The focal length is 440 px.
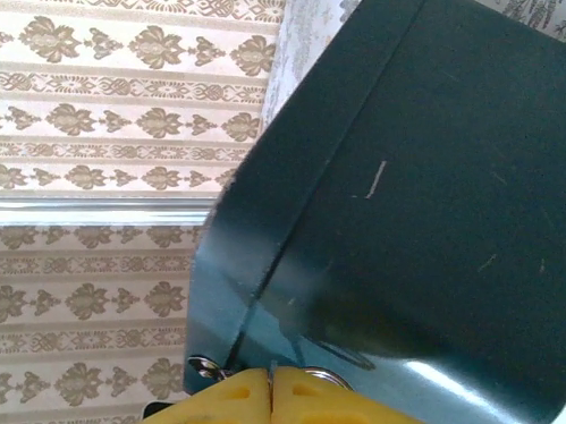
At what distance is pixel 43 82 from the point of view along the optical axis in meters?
0.62

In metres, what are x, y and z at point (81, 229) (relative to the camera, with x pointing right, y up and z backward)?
(-0.390, -0.034, -0.837)

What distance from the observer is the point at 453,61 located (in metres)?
0.12

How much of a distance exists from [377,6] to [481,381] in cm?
9.5

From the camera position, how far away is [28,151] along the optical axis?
0.72m

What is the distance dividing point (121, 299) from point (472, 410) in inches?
30.63

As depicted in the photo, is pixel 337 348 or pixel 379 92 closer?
pixel 337 348

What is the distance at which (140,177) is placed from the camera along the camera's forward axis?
2.673 feet

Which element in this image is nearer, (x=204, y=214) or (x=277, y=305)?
(x=277, y=305)

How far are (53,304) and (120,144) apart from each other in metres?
0.30

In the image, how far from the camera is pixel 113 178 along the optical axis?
80.8 centimetres

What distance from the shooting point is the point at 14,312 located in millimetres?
729

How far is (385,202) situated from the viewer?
0.306ft

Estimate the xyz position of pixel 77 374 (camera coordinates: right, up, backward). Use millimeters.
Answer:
(-335, -266, -697)

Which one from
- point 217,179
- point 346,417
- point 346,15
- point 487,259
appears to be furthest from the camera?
point 217,179

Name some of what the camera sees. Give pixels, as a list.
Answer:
- small metal ring [326,374]

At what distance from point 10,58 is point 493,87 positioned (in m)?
0.64

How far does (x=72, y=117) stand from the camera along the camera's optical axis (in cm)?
67.6
